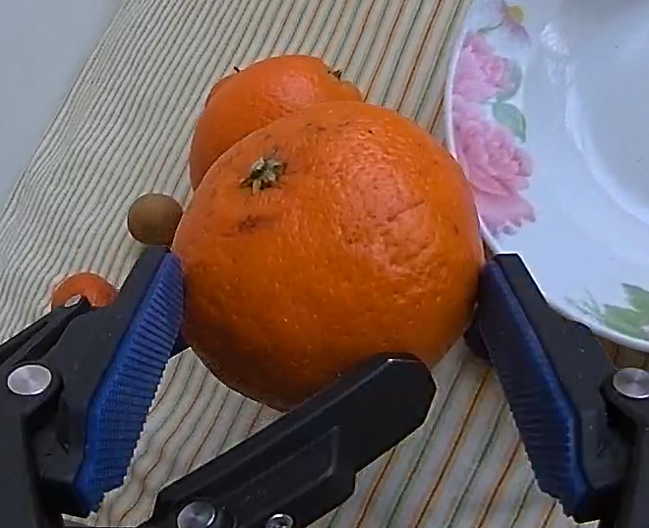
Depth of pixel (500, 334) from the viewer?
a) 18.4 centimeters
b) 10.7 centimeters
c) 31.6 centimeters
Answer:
b)
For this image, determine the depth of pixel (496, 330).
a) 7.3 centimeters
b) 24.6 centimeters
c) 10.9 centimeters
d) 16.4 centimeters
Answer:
c)
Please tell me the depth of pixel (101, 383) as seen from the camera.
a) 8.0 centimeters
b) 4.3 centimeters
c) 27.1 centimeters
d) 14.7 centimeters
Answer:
a)
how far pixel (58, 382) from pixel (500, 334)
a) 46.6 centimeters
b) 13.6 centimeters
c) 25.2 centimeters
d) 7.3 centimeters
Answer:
d)
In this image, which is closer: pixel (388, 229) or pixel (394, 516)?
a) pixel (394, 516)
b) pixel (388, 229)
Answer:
b)
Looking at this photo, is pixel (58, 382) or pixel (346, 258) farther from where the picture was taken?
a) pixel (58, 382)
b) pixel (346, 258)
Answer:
b)
